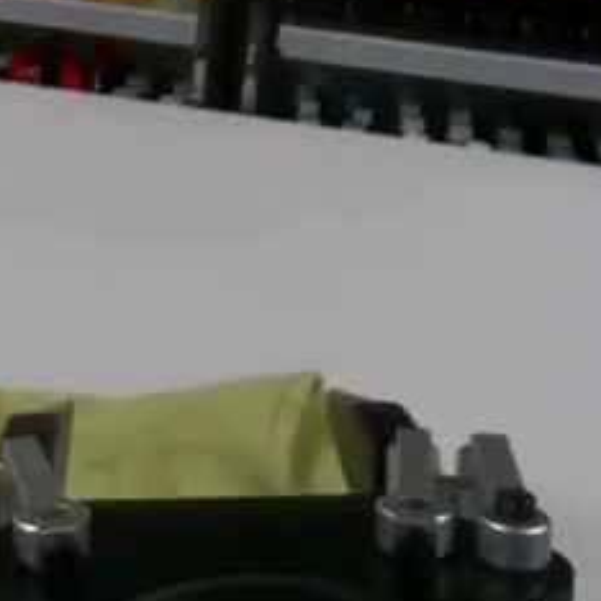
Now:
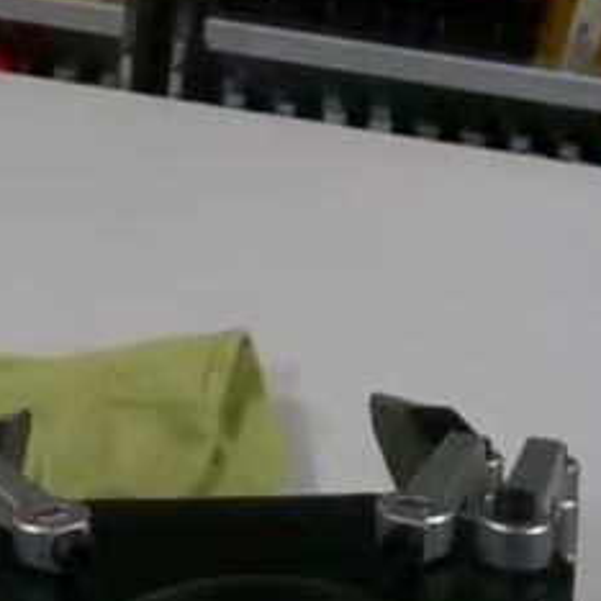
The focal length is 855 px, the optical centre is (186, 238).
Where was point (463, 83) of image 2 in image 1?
[549, 87]
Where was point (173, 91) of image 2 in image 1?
[246, 100]
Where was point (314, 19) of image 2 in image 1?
[391, 24]
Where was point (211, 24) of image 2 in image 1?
[285, 31]
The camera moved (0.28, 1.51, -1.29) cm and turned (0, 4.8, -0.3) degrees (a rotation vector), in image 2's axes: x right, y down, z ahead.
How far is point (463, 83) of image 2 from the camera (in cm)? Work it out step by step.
Match in image 1: (549, 87)
Lens distortion: small
With the camera's turn undone = (549, 87) rotated by (0, -4.8, 0.3) degrees = (468, 93)
Disparity in y = 93 - 83 = 10 px
Pixels from centre = 93 - 238 = -145 px
Depth = (focal length * move down - pixels from centre * move ahead) / disparity = (855 * 1.51 - (-145) * (-1.29)) / 10 = (1291.05 - 187.05) / 10 = 1104 / 10 = 110.4 cm
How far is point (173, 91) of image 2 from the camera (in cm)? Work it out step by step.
Match in image 1: (246, 100)
Lens distortion: small
With the camera's turn undone = (246, 100) rotated by (0, -4.8, 0.3) degrees = (175, 100)
Disparity in y = 100 - 91 = 9 px, too small to triangulate
Depth by eye ~ 107.2 cm
